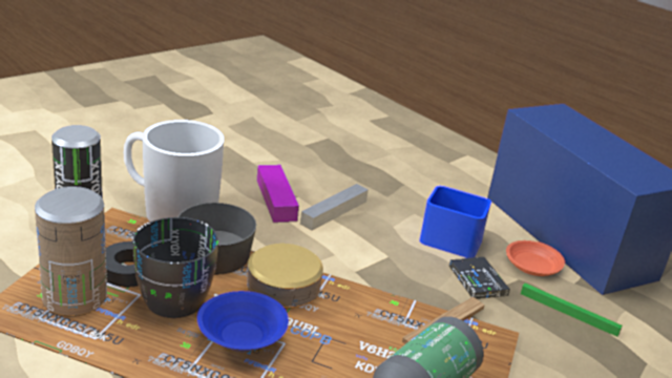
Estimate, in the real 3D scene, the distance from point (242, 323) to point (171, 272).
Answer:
about 3.8 inches
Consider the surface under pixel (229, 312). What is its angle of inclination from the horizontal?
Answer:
about 45 deg
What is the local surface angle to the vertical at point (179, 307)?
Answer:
about 15 deg
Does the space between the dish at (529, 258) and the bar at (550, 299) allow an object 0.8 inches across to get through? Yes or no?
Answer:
yes
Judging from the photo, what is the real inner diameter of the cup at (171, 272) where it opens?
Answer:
about 3.3 inches
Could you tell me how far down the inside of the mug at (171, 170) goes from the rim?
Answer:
about 4.1 inches
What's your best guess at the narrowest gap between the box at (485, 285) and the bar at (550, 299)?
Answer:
about 0.7 inches
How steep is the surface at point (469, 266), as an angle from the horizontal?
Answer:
about 0 deg
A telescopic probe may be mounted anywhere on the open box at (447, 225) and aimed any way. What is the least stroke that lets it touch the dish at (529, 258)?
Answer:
about 1.3 inches
